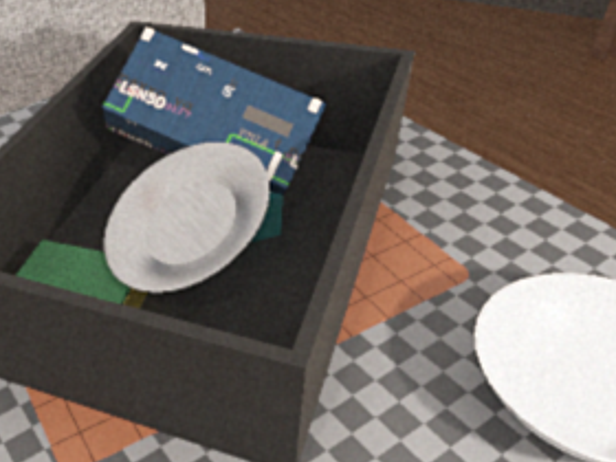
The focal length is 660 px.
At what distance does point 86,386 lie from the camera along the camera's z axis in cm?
45.1

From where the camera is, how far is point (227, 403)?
0.414 meters

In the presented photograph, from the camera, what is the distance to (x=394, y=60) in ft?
2.191

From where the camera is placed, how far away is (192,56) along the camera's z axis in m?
0.605

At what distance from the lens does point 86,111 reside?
0.632m

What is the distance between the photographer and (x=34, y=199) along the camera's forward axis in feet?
1.860

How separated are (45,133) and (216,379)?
0.304 metres

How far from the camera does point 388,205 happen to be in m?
0.681

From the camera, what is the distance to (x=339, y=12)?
2704 mm

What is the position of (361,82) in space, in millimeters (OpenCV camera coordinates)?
(49, -148, 689)

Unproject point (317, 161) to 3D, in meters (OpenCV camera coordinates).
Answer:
(0.007, -0.074, 0.728)

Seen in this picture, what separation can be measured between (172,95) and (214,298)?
187mm

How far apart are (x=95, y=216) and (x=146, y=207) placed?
0.332 ft
